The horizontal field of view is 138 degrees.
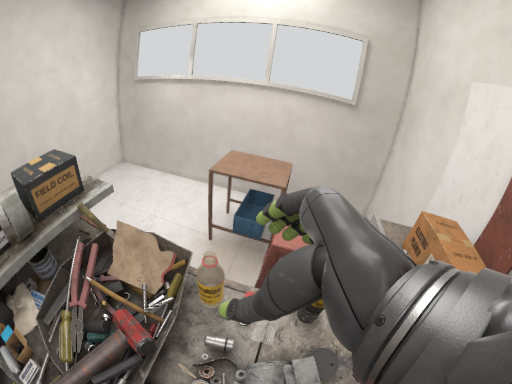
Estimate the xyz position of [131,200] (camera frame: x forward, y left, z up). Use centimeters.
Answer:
(196.8, 131.0, -8.9)

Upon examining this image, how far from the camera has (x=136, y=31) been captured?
5.641 ft

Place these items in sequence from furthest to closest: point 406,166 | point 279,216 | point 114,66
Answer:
1. point 114,66
2. point 406,166
3. point 279,216

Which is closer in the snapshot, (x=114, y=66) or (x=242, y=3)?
(x=242, y=3)

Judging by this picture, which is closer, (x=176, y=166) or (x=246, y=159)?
(x=246, y=159)

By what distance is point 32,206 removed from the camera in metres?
0.301

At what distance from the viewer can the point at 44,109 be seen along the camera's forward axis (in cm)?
124.2

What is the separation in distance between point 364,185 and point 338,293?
7.182 feet

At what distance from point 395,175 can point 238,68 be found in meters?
1.716

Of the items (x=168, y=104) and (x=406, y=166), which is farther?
(x=168, y=104)

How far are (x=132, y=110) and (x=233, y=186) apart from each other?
164.6cm

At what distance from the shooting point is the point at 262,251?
65.42 inches

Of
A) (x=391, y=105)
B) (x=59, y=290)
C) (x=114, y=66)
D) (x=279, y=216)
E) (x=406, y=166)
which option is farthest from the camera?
(x=114, y=66)

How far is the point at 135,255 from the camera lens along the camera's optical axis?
44.7 cm

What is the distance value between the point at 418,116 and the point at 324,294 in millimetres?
1819

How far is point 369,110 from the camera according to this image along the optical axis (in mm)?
1627

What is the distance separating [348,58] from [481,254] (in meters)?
1.713

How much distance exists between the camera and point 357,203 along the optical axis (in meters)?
2.086

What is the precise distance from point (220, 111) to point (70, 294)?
78.23 inches

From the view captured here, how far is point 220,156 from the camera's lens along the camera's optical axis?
225.0cm

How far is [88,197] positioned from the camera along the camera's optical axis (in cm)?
45.0

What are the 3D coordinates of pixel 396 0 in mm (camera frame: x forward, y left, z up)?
(1021, -1247, 1699)

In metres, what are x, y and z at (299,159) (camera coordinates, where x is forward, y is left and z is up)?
(2.039, -0.428, 0.319)
